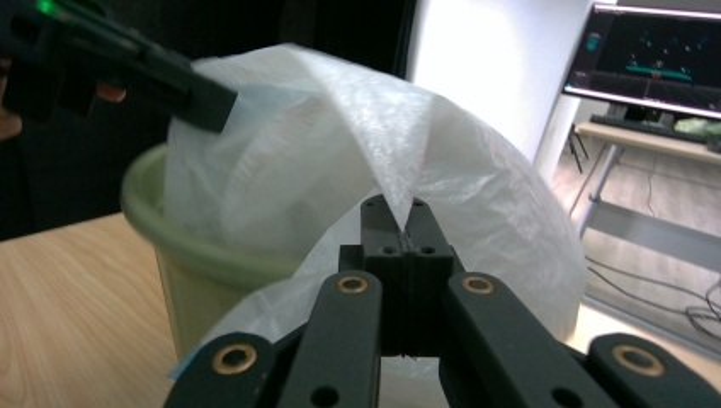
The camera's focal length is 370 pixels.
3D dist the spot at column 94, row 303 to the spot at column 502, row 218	415 mm
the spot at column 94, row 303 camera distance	376 mm
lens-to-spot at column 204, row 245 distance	150 mm
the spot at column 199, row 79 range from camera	170 mm
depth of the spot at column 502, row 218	135 mm
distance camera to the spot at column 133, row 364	317 mm
